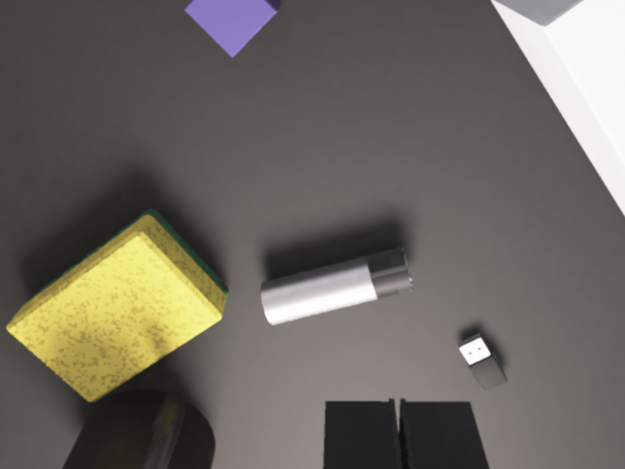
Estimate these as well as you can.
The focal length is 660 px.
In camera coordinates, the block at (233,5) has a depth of 24.5 centimetres.
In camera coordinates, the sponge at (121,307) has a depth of 30.4 centimetres.
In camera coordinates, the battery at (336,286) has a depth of 30.3 centimetres.
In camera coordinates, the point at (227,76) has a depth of 28.2 centimetres.
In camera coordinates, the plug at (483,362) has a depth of 33.3 centimetres.
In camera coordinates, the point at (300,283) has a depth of 30.7 centimetres.
